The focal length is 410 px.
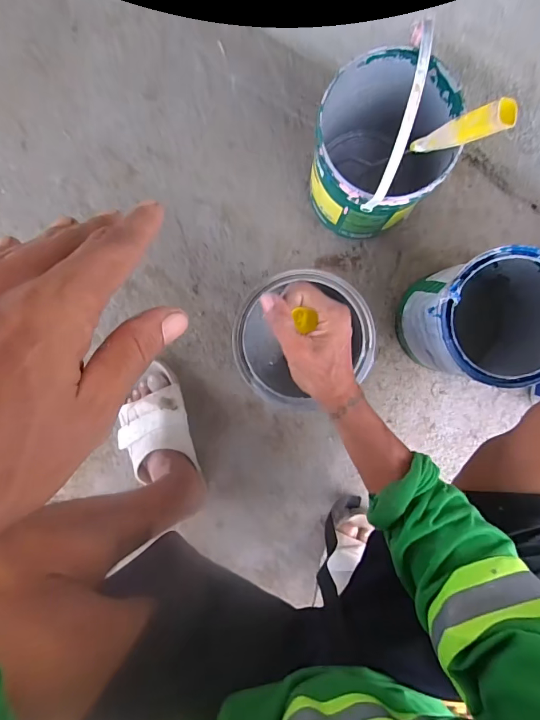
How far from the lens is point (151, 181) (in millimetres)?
676

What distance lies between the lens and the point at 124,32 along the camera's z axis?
2.235 feet

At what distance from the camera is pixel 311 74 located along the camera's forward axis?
0.651 metres

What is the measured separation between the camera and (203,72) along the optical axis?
0.677 m

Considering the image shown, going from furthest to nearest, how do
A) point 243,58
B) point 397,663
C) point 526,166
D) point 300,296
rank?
point 243,58
point 526,166
point 397,663
point 300,296

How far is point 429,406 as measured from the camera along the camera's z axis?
0.689 metres

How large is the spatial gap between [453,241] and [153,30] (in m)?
0.608

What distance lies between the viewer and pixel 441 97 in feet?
1.626

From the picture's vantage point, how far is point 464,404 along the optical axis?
685 mm

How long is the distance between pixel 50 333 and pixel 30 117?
764mm

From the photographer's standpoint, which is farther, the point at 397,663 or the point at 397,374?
the point at 397,374

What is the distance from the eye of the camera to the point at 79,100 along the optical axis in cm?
68.3

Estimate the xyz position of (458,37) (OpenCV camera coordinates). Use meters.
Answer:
(0.218, -0.374, 0.473)

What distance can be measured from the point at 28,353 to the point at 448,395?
67.6cm

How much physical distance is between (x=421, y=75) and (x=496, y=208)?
366 millimetres

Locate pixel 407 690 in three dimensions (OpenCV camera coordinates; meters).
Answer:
(0.125, 0.302, 0.373)

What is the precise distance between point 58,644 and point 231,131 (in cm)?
70.5

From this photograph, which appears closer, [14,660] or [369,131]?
[14,660]

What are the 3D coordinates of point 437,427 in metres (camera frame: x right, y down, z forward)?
(0.283, 0.113, 0.689)

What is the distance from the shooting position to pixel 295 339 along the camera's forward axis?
13.97 inches

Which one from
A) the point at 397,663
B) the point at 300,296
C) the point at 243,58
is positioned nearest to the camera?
the point at 300,296

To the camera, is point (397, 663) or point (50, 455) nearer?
point (50, 455)

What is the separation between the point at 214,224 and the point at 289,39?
0.311 m
